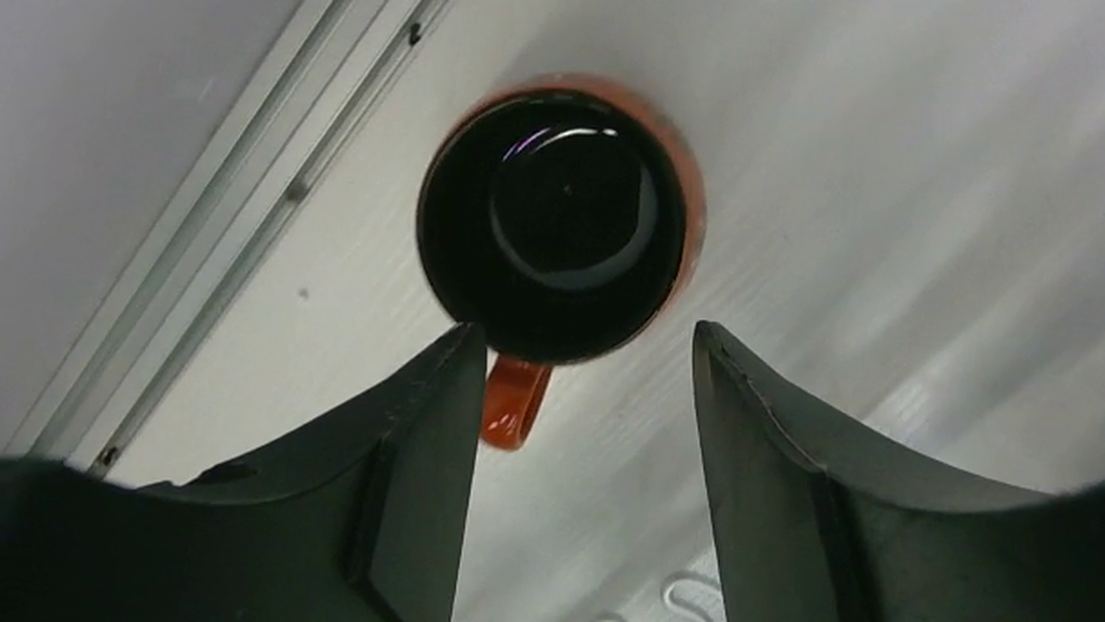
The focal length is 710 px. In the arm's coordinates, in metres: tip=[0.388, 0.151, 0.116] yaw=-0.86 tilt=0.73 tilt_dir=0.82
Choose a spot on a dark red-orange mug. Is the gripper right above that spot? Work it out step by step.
Dark red-orange mug: at (562, 217)
Going straight down, the gripper lands at: (613, 272)
Offset right in the image ≈ -0.016 m
Offset up in the image ≈ 0.018 m
Image right, in the arm's axes = (cos(yaw), sin(yaw)) = (cos(-0.86), sin(-0.86)) = (0.652, -0.758)
Image up, in the arm's axes = (-sin(yaw), cos(yaw)) = (0.758, 0.652)
Move = offset right × image right + offset up × image up = -0.016 × (0.652, -0.758) + 0.018 × (0.758, 0.652) = (0.003, 0.024) m
New position = tip + move = (0.388, 0.151) + (0.003, 0.024) = (0.391, 0.175) m
Length of the move = √(0.003² + 0.024²) = 0.024 m
Lined up (within 0.02 m)? 0.024 ≥ 0.02, so no
